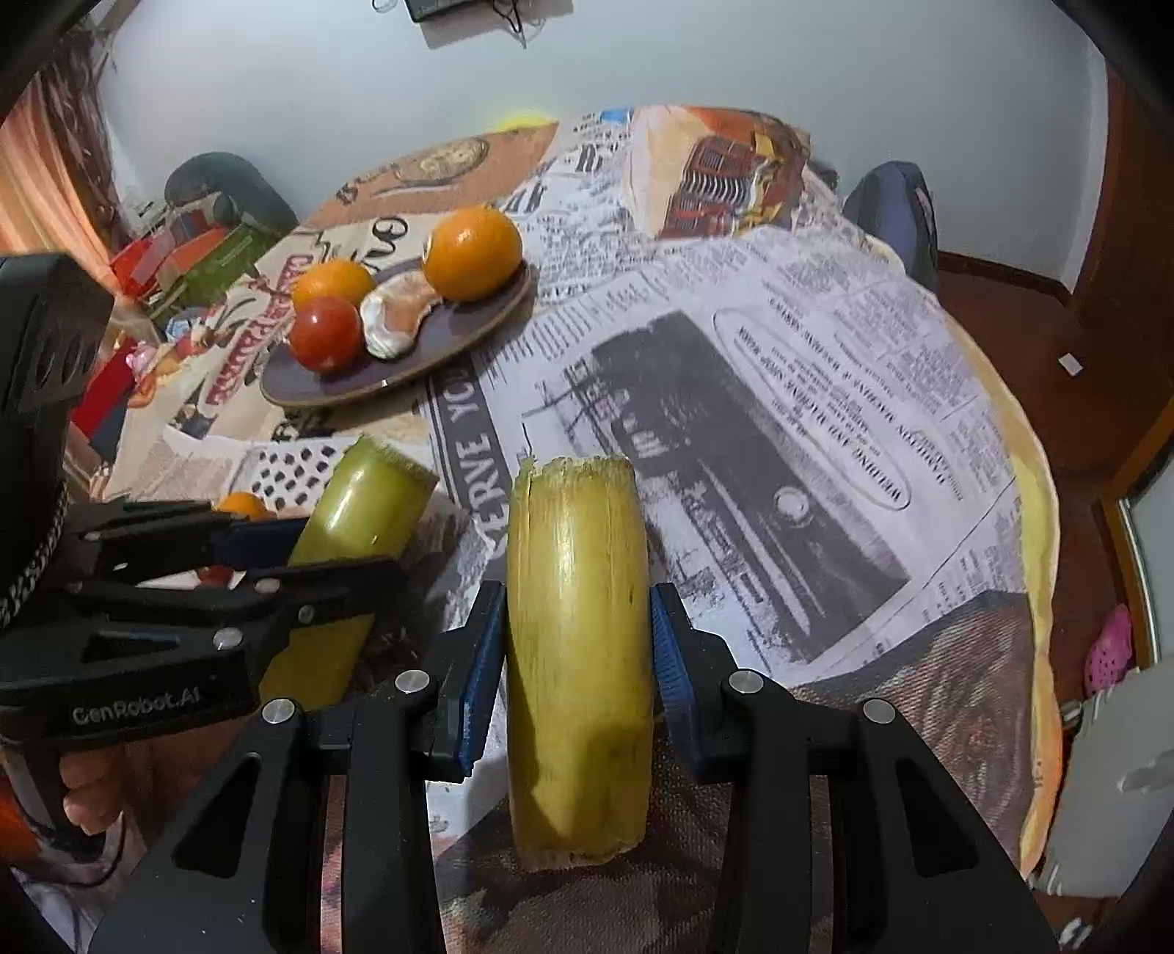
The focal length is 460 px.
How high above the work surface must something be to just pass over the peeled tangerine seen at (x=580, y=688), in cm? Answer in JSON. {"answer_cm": 4.8}
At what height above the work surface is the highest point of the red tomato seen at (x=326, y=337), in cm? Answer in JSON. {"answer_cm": 5.3}
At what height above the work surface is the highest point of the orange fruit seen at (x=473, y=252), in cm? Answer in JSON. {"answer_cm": 5.3}
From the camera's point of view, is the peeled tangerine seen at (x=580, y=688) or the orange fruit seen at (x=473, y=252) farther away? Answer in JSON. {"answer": "orange fruit"}
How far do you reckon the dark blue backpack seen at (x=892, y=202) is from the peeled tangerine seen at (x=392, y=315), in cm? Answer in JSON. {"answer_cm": 127.9}
